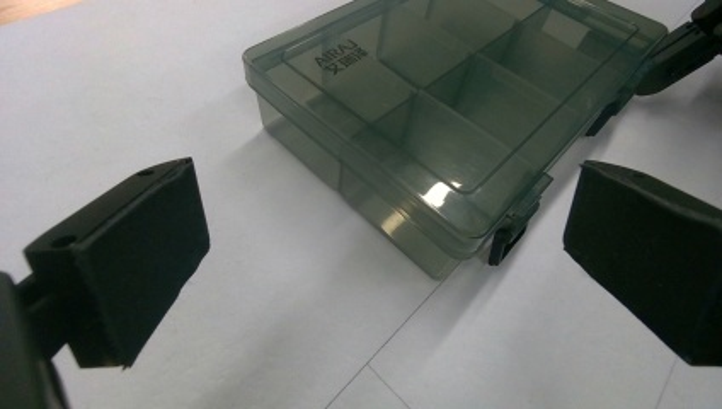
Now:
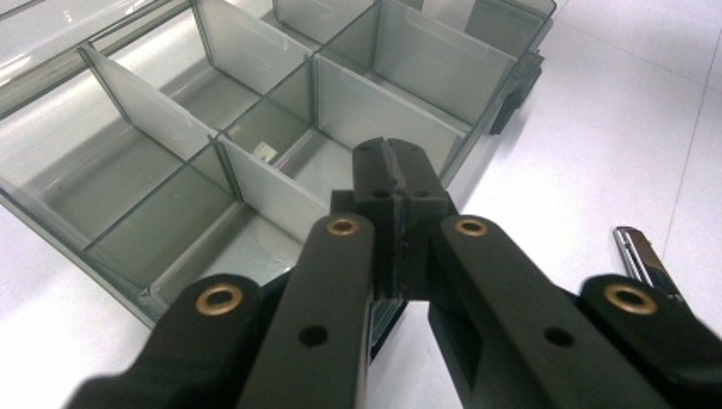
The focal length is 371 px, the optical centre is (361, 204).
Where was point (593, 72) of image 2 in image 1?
[674, 103]
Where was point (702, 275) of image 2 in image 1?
out of view
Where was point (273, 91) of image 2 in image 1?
[449, 72]
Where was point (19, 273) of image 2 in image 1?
[255, 170]
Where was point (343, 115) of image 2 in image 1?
[483, 100]
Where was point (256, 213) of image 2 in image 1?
[412, 160]
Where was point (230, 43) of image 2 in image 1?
[403, 42]
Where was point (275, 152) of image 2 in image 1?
hidden
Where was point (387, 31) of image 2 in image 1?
[518, 48]
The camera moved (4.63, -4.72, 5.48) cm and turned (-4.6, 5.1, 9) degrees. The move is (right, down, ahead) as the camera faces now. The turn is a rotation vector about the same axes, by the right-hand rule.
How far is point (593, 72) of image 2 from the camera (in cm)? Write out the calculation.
Same point in image 1: (674, 103)
Lens distortion: small
Without the rotation = (674, 103) rotated by (4.6, -5.1, -9) degrees = (609, 34)
Disparity in y = 34 - 72 = -38 px
Pixels from centre = 34 - 204 = -170 px
Depth = (focal length × move down - pixels from centre × move ahead) / disparity = (371 × (-4.72) - (-170) × 5.48) / (-38) = (-1751.12 - (-931.6)) / (-38) = -819.52 / (-38) = 21.6 cm
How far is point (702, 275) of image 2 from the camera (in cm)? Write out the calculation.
Same point in image 1: out of view, so can't triangulate
Estimated depth ≈ 15.2 cm
